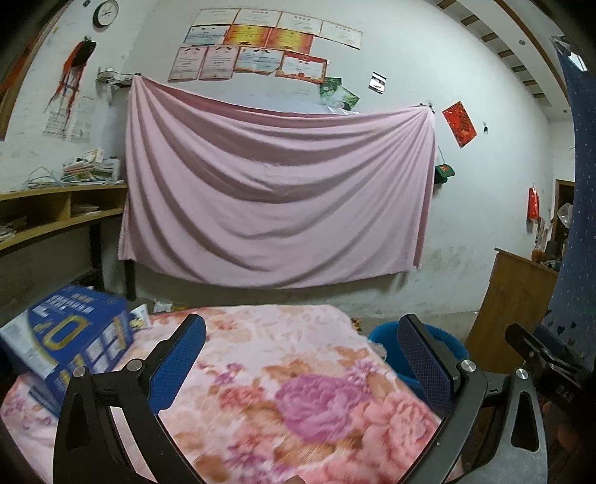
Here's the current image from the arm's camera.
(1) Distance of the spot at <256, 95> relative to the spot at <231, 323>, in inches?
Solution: 45.8 inches
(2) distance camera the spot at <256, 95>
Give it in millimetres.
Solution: 1017 millimetres
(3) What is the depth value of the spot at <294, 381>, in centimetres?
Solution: 26.2 centimetres
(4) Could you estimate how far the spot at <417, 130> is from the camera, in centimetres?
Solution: 114.7 centimetres
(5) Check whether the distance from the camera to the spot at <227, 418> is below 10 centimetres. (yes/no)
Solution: No
